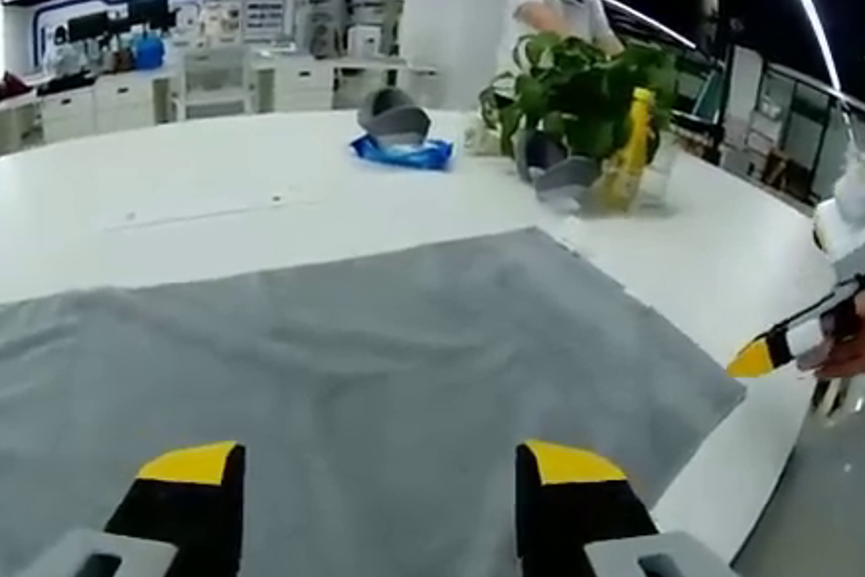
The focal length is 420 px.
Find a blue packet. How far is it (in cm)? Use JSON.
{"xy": [435, 153], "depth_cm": 69.6}
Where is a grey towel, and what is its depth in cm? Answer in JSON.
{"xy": [382, 384], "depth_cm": 27.6}
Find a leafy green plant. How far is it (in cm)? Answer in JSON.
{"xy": [571, 91], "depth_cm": 61.6}
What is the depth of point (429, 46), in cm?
324.1
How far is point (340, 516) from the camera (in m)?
0.187
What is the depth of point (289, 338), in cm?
30.6
